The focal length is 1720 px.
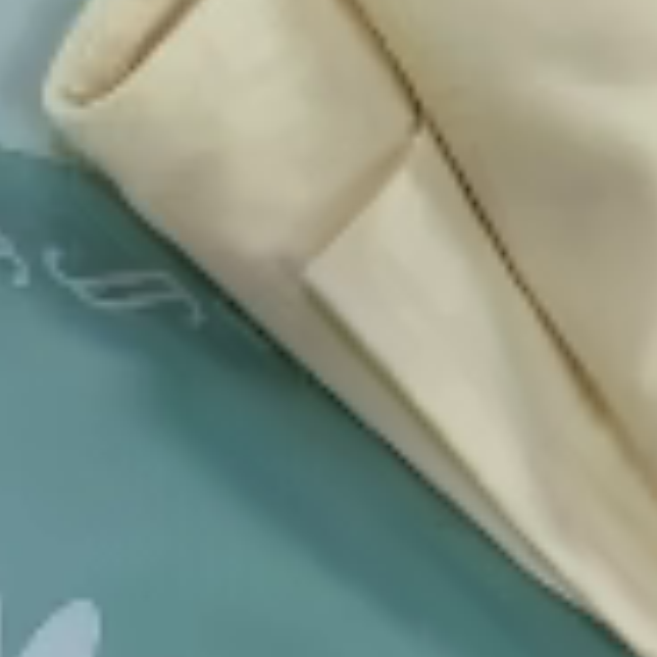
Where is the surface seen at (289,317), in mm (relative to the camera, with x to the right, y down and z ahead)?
(-7, -2, 323)

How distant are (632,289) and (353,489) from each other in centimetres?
6.8

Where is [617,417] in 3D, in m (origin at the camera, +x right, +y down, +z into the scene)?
(0.060, 0.018, 0.353)

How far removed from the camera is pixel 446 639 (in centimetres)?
34.2

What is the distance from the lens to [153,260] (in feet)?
1.025

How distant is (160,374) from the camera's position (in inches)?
12.23

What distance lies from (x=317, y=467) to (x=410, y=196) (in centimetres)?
5.7

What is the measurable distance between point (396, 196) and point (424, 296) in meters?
0.020

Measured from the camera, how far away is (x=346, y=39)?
0.339 m

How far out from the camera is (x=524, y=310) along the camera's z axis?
1.148 feet

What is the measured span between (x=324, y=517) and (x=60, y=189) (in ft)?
0.261

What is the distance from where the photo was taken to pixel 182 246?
31.4 cm

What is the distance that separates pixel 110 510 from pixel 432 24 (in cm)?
11.2

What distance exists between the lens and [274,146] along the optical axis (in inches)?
12.91

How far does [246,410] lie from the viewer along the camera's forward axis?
1.052 ft

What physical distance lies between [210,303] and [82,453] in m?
0.038

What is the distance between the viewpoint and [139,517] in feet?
1.003

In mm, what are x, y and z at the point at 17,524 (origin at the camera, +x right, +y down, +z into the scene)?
(-53, 33, 292)
